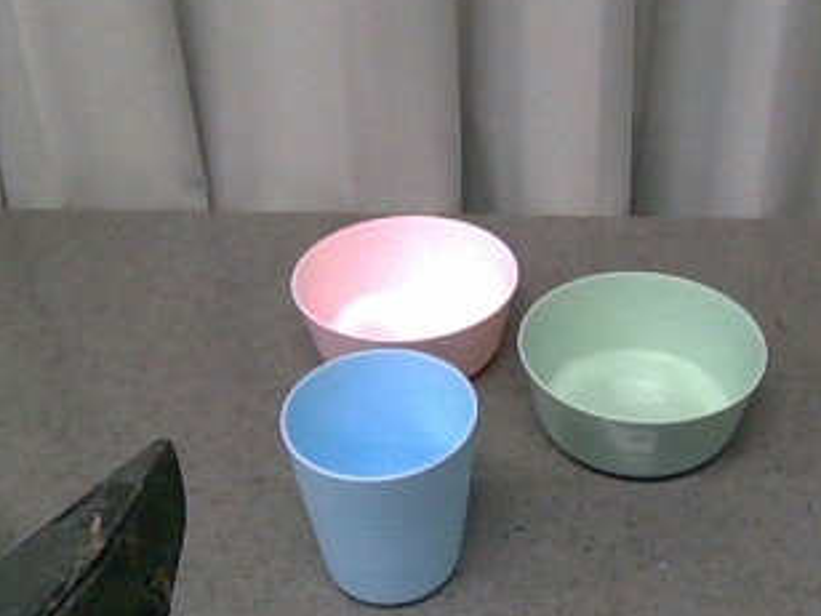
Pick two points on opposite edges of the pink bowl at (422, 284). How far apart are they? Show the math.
Actual span ≈ 11.6 cm
Endpoints: (291, 277), (506, 301)
Span in the image = √((506 - 291)² + (301 - 277)²) = 216 px
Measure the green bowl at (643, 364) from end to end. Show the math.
Actual span ≈ 11.3 cm
Endpoints: (529, 374), (761, 374)
Span in the image = 761 - 529 = 232 px
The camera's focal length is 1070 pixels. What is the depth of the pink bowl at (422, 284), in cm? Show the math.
Depth = focal length · actual span / span in the image = 1070 · 11.6 / 216 = 57.5 cm
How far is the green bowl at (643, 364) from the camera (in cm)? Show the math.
Depth = focal length · actual span / span in the image = 1070 · 11.3 / 232 = 52.1 cm
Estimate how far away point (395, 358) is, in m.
0.45
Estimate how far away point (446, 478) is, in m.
0.39
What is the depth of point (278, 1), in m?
0.65
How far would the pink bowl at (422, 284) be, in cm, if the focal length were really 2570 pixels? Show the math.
Depth = focal length · actual span / span in the image = 2570 · 11.6 / 216 = 138.0 cm
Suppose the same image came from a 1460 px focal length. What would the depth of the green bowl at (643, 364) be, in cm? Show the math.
Depth = focal length · actual span / span in the image = 1460 · 11.3 / 232 = 71.1 cm
